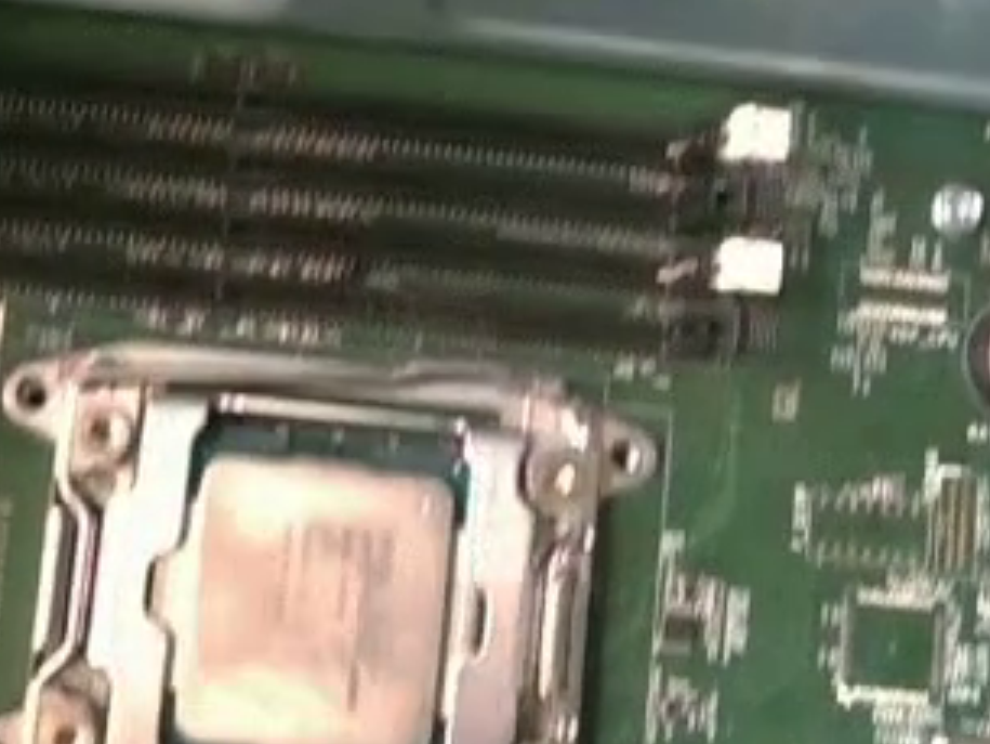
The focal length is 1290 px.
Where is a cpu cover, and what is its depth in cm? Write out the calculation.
Location: (121, 573)
Endpoints: (40, 583), (587, 624)
Span in the image = √((587 - 40)² + (624 - 583)²) = 549 px
Actual span ≈ 8.3 cm
Depth = focal length · actual span / span in the image = 1290 · 8.3 / 549 = 19.5 cm
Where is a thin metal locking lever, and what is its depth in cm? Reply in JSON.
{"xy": [280, 378], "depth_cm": 20.1}
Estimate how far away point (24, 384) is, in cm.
20.3
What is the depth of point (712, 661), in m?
0.202
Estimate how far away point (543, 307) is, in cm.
20.5
